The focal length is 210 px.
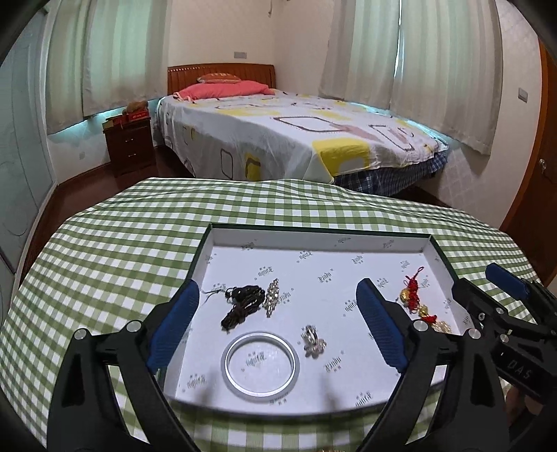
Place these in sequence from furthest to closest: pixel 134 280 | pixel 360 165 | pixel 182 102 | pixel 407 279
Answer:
1. pixel 182 102
2. pixel 360 165
3. pixel 407 279
4. pixel 134 280

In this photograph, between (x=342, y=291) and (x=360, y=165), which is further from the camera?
(x=360, y=165)

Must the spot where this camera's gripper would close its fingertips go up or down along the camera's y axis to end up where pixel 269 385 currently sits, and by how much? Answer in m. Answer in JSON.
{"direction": "down", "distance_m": 0.106}

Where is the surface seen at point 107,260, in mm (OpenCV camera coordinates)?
(-253, 54, 239)

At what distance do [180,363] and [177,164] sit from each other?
1.883 metres

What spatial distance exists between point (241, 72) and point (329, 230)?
8.571 feet

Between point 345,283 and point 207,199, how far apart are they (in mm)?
269

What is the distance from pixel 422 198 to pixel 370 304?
1.773 m

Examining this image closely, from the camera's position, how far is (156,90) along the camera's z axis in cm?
156.1

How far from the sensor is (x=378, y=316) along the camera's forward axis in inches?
3.27

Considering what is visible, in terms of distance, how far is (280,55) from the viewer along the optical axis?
2.114 m

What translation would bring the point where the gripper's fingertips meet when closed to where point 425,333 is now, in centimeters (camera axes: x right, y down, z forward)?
(5.8, 0.9, -6.9)

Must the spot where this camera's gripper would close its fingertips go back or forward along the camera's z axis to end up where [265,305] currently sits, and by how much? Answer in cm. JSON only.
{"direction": "forward", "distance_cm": 8.6}

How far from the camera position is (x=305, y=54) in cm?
185.1

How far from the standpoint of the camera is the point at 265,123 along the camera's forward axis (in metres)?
0.595

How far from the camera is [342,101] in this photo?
1.715m

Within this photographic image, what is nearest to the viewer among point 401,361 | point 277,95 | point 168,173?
point 401,361

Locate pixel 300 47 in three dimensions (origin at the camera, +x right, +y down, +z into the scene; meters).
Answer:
(0.255, -2.056, 1.842)

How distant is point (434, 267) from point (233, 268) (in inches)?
11.41

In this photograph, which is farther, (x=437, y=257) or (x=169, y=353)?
(x=437, y=257)

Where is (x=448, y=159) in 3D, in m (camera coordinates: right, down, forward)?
(1.307, -0.497, 1.203)

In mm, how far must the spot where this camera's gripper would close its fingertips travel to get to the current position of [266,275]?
122

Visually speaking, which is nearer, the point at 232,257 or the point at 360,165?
the point at 232,257

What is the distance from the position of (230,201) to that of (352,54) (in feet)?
6.242

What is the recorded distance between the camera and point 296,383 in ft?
0.495

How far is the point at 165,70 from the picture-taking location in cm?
148.6

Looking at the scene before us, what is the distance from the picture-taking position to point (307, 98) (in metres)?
1.702
